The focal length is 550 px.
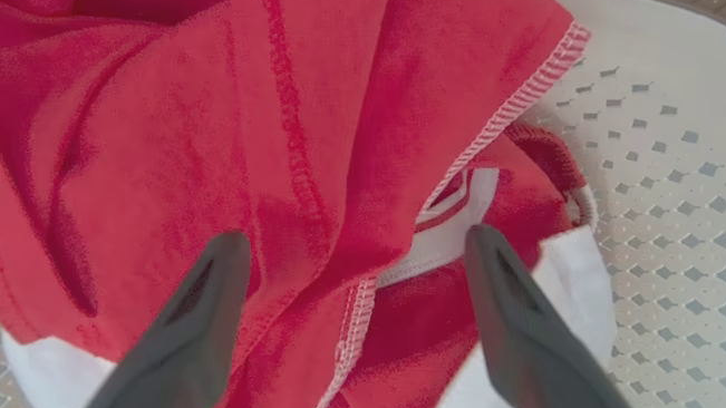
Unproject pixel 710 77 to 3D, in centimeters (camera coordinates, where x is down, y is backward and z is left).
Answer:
(-4.1, -16.9, -11.3)

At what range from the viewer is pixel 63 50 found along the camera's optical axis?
0.14 meters

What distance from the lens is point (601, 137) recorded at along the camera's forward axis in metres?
0.22

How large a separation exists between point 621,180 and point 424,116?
122mm

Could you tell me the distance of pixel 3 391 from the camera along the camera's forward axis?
0.689 feet

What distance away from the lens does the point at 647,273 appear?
8.12 inches

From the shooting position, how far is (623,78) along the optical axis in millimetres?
193

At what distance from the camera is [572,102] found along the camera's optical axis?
0.705ft

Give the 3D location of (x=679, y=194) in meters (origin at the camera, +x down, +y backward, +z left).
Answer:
(-0.003, -0.194, -0.116)

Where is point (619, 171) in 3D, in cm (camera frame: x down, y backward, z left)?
(-1.3, -21.5, -10.4)

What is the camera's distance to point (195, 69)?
0.405 ft

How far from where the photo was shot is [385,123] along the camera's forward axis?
0.433ft

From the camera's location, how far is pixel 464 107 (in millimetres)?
134
